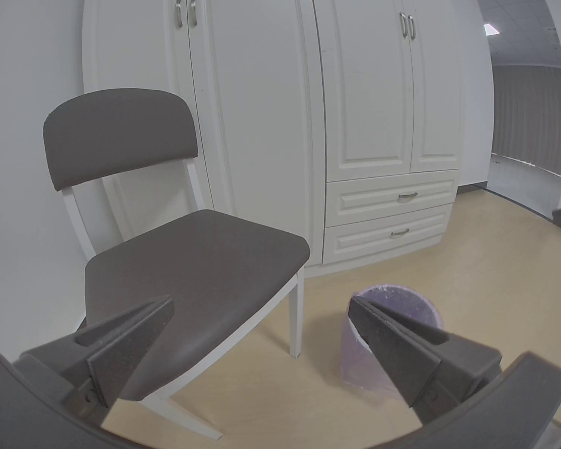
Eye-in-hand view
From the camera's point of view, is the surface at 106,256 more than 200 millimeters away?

Yep

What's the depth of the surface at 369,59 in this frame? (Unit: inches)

Close to 19.5 inches.

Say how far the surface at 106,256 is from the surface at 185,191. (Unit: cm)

32.3 centimeters

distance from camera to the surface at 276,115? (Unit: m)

Around 0.539 meters.

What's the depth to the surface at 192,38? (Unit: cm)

37.8 centimeters or so.

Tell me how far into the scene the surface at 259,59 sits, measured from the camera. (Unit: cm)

Close to 45.0 centimeters.

